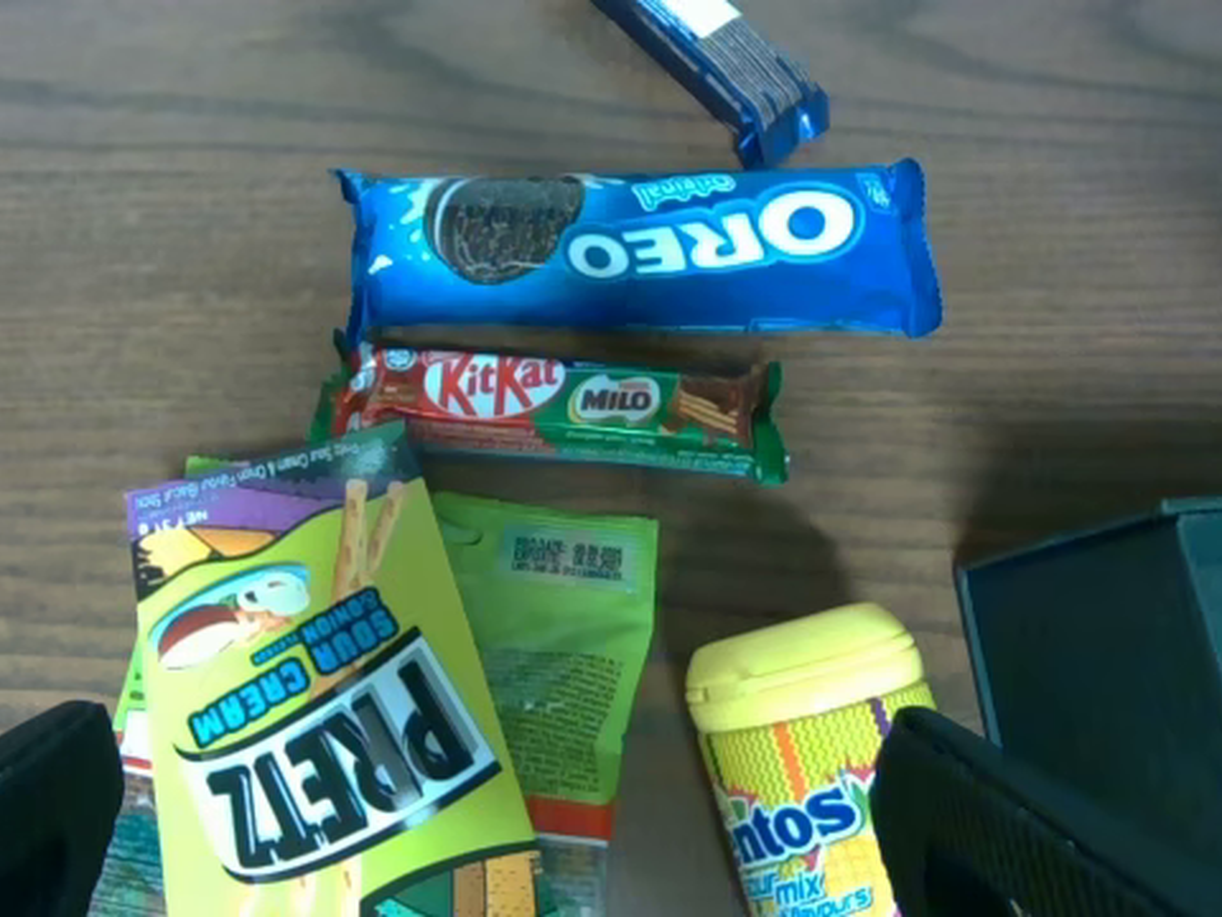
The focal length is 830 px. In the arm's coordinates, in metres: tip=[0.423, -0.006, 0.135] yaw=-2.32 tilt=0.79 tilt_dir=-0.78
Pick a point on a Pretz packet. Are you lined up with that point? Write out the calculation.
Pretz packet: pixel (339, 801)
Going straight down, the gripper lands at: (473, 749)
Offset right in the image ≈ -0.029 m
Offset up in the image ≈ -0.011 m
Image right, in the arm's axes = (cos(yaw), sin(yaw)) = (cos(-2.32), sin(-2.32)) = (-0.681, -0.732)
Image up, in the arm's axes = (-sin(yaw), cos(yaw)) = (0.732, -0.681)
Move = offset right × image right + offset up × image up = -0.029 × (-0.681, -0.732) + (-0.011) × (0.732, -0.681) = (0.012, 0.029) m
Goal = tip + move = (0.423, -0.006) + (0.012, 0.029) = (0.435, 0.023) m
Distance to move = √(0.012² + 0.029²) = 0.031 m
Lined up (within 0.02 m)? 0.031 ≥ 0.02, so no
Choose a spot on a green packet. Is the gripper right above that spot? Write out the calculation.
Green packet: pixel (553, 569)
Going straight down, the gripper lands at: (473, 749)
Offset right in the image ≈ 0.023 m
Offset up in the image ≈ 0.050 m
Image right, in the arm's axes = (cos(yaw), sin(yaw)) = (cos(-2.32), sin(-2.32)) = (-0.681, -0.732)
Image up, in the arm's axes = (-sin(yaw), cos(yaw)) = (0.732, -0.681)
Move = offset right × image right + offset up × image up = 0.023 × (-0.681, -0.732) + 0.050 × (0.732, -0.681) = (0.021, -0.051) m
Goal = tip + move = (0.423, -0.006) + (0.021, -0.051) = (0.444, -0.057) m
Distance to move = √(0.021² + (-0.051)²) = 0.055 m
Lined up (within 0.02 m)? 0.055 ≥ 0.02, so no
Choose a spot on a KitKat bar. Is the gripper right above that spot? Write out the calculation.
KitKat bar: pixel (479, 403)
Going straight down, the gripper lands at: (473, 749)
Offset right in the image ≈ 0.001 m
Offset up in the image ≈ 0.095 m
Image right, in the arm's axes = (cos(yaw), sin(yaw)) = (cos(-2.32), sin(-2.32)) = (-0.681, -0.732)
Image up, in the arm's axes = (-sin(yaw), cos(yaw)) = (0.732, -0.681)
Move = offset right × image right + offset up × image up = 0.001 × (-0.681, -0.732) + 0.095 × (0.732, -0.681) = (0.069, -0.065) m
Goal = tip + move = (0.423, -0.006) + (0.069, -0.065) = (0.492, -0.071) m
Distance to move = √(0.069² + (-0.065)²) = 0.095 m
Lined up (within 0.02 m)? 0.095 ≥ 0.02, so no
